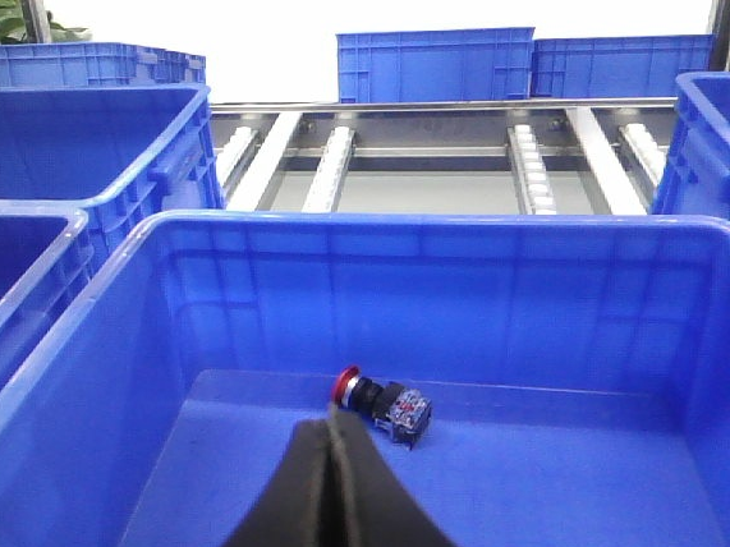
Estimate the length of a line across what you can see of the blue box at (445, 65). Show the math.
Physical span ≈ 41.2 cm
Edges: (339, 69), (530, 62)
Span in the image = √((530 − 339)² + (69 − 62)²) = 191 px
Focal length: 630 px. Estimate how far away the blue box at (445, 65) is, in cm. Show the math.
Distance = focal length × physical span ÷ span in the image = 630 × 41.2 ÷ 191 = 135.9 cm
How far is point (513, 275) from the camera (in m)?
0.470
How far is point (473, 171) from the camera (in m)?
1.087
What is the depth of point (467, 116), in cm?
107.4
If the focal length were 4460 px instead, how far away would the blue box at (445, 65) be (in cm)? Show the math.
Distance = focal length × physical span ÷ span in the image = 4460 × 41.2 ÷ 191 = 962.1 cm
